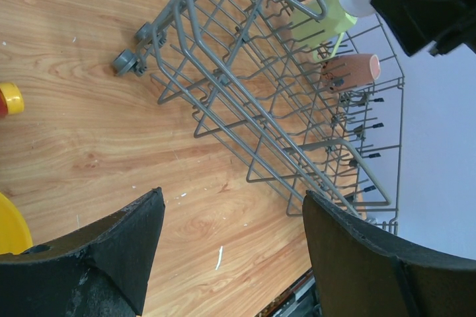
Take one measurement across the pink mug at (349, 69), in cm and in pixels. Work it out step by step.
Actual span ≈ 7.0 cm
Edges: (346, 55), (354, 87)
Span in the image = sqrt((354 - 346)^2 + (87 - 55)^2) = 33 px
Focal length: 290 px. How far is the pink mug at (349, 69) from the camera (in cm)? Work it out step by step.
Distance = focal length * actual span / span in the image = 290 * 7.0 / 33 = 61.5 cm
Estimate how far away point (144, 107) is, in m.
0.357
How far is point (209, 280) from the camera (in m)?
0.387
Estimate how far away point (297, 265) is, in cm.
53.7
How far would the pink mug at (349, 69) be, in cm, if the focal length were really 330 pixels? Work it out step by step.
Distance = focal length * actual span / span in the image = 330 * 7.0 / 33 = 70.0 cm
